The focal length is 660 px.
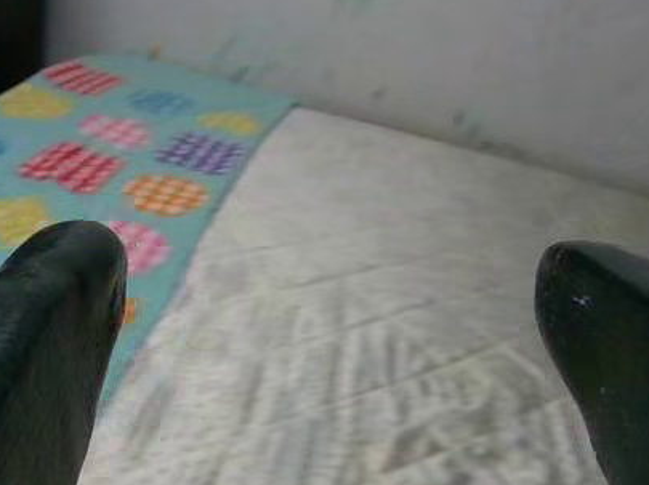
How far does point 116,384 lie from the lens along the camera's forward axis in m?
0.613

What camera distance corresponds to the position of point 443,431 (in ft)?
2.169

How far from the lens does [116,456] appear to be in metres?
0.547

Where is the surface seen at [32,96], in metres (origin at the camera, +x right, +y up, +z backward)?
(-0.506, 0.253, -1.106)

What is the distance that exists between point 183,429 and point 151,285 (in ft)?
0.723

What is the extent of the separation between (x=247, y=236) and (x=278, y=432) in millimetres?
350

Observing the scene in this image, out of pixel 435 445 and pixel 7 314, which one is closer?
pixel 7 314

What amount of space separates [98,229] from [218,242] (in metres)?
0.779

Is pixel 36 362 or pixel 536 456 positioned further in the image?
pixel 536 456

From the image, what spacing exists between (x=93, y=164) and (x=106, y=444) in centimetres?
52.7

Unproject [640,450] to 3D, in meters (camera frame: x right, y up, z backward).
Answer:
(0.037, -0.024, -0.079)

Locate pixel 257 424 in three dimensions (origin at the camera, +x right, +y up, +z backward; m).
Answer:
(-0.063, -0.169, -0.612)

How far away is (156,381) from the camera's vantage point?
629mm

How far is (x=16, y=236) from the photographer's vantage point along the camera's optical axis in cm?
78.1

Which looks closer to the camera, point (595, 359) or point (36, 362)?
point (36, 362)

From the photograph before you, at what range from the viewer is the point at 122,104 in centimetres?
116.9

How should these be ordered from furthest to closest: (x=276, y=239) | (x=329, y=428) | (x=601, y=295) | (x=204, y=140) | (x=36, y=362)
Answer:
(x=204, y=140)
(x=276, y=239)
(x=329, y=428)
(x=601, y=295)
(x=36, y=362)

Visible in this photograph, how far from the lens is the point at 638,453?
0.079 meters

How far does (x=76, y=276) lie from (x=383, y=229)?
92.9 cm

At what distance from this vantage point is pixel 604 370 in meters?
0.087

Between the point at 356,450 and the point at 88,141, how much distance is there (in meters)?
0.674

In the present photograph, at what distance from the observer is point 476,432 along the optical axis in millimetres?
670

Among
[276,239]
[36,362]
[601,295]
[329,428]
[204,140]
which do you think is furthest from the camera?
[204,140]
